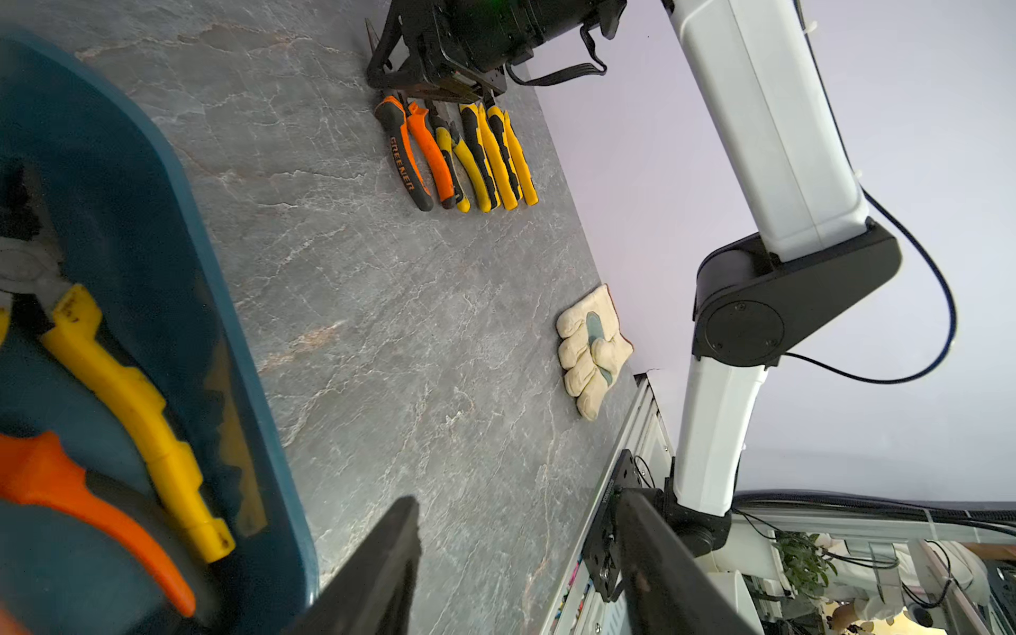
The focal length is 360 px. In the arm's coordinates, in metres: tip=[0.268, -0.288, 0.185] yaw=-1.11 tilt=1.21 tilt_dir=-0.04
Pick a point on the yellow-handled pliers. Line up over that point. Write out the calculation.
Yellow-handled pliers: pixel (121, 387)
Where the gripper would land: (263, 516)
Error right in the image ≈ -0.073 m
Error up in the image ≈ 0.044 m
Image right, in the arm's axes = (cos(yaw), sin(yaw)) = (cos(-1.11), sin(-1.11)) = (0.445, -0.896)
Image up, in the arm's axes = (-sin(yaw), cos(yaw)) = (0.896, 0.445)
Move = error right * image right + error up * image up = -0.073 * (0.445, -0.896) + 0.044 * (0.896, 0.445) = (0.007, 0.085) m
New position = tip + move = (0.268, -0.288) + (0.007, 0.085) = (0.275, -0.203) m
Length of the move = sqrt(0.007^2 + 0.085^2) = 0.085 m
Already lined up (within 0.02 m)? 0.085 >= 0.02, so no
